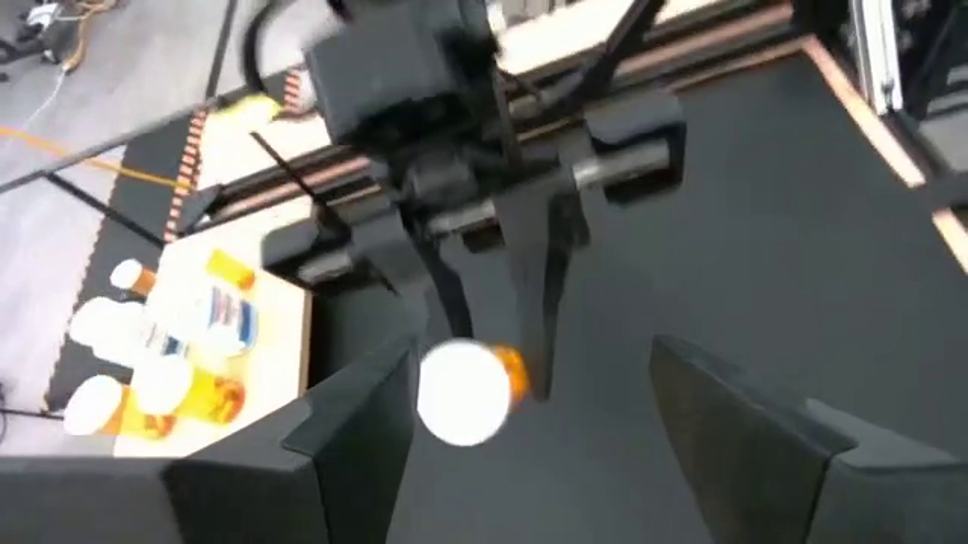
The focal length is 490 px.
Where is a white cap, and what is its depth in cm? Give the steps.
Pixel: (465, 383)
Endpoints: (465, 340), (465, 445)
Apparent size = 445 − 340 = 105 px
Actual size ≈ 2.7 cm
Distance = focal length × actual size ÷ apparent size = 490 × 2.7 ÷ 105 = 12.6 cm
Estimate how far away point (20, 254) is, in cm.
234.7
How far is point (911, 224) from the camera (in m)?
0.356
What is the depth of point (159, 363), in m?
0.383
